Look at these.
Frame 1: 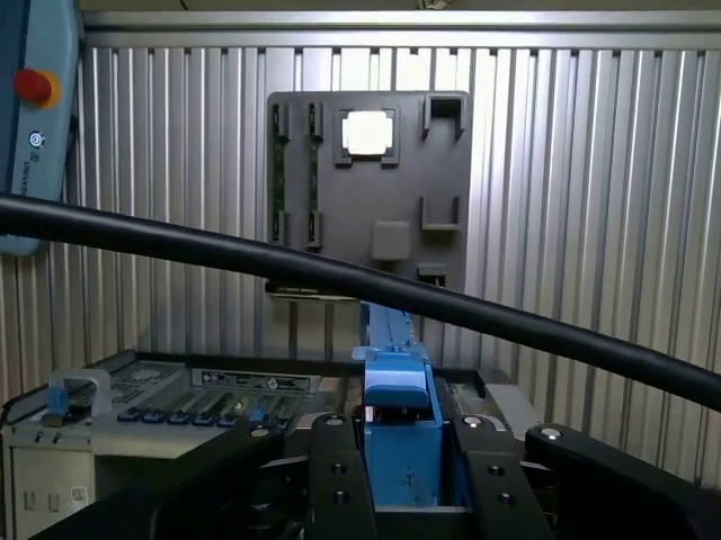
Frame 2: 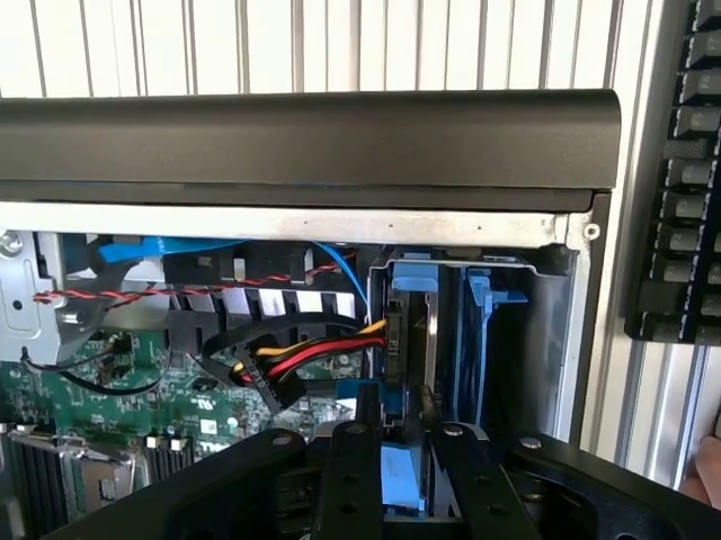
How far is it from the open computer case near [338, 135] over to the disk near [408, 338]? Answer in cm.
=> about 7.9 cm
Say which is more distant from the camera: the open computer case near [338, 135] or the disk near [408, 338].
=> the disk
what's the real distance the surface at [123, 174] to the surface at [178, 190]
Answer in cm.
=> about 2.1 cm
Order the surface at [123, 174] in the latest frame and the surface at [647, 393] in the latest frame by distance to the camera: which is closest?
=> the surface at [123, 174] in the latest frame
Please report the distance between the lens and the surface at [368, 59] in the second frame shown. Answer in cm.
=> about 30.1 cm
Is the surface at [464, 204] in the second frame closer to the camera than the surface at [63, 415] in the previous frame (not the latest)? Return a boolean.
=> true
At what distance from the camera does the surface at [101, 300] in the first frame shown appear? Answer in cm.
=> about 49.3 cm
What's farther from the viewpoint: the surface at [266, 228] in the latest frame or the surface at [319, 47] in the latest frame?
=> the surface at [319, 47] in the latest frame
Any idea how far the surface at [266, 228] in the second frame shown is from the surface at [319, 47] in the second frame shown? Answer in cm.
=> about 20.9 cm
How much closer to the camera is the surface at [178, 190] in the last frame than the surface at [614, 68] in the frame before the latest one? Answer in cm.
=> 29.0 cm
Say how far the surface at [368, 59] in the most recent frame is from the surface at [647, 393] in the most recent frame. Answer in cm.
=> about 30.8 cm
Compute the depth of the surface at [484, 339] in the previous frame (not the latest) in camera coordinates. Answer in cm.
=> about 47.0 cm
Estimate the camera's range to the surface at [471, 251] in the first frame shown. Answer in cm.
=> about 46.3 cm
